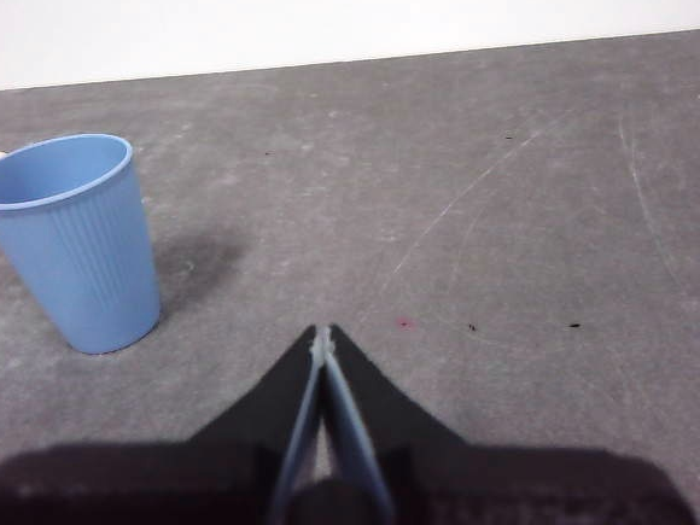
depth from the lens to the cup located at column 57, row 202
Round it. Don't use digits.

Nine inches

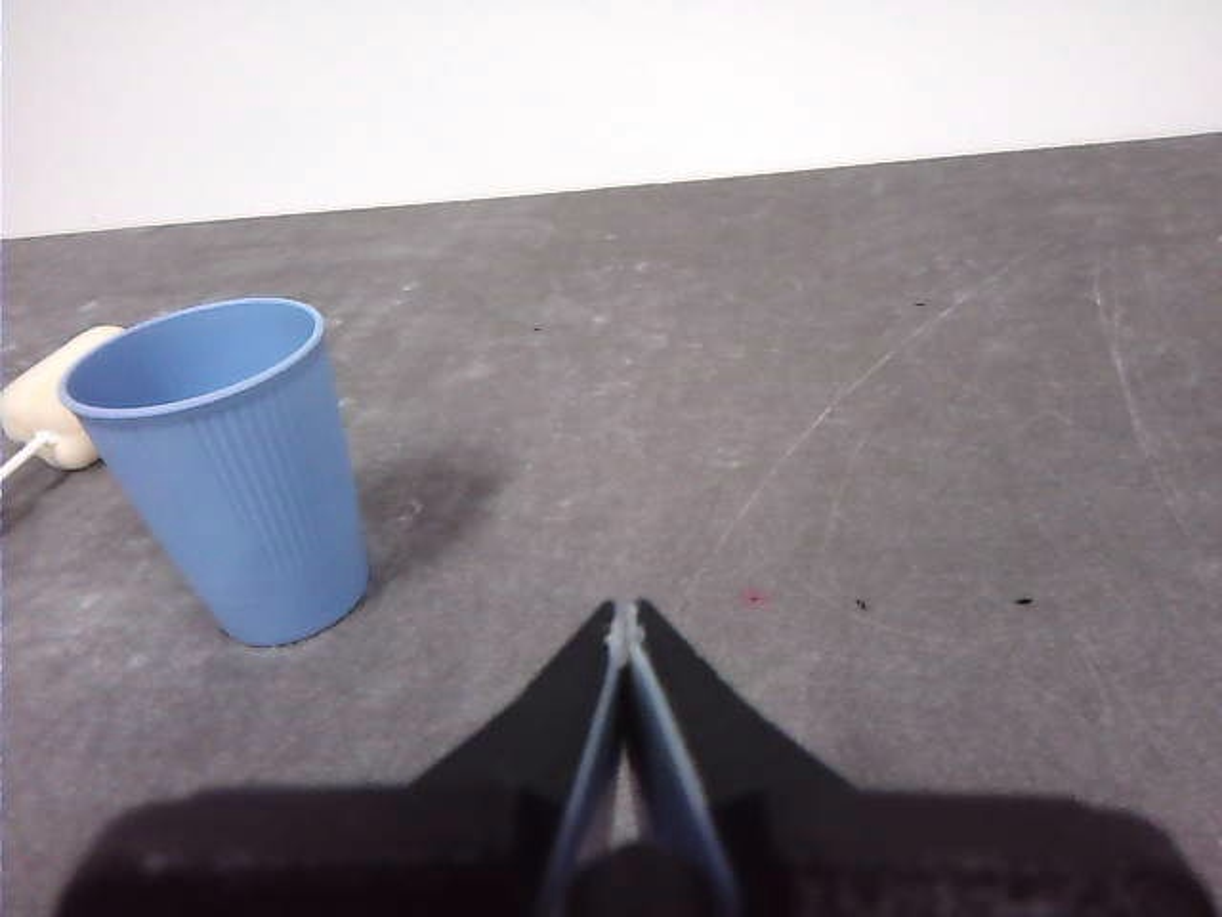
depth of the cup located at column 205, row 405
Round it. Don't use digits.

Nine inches

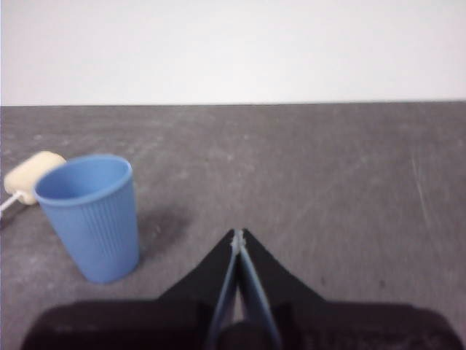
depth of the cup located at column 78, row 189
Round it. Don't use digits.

Thirteen inches

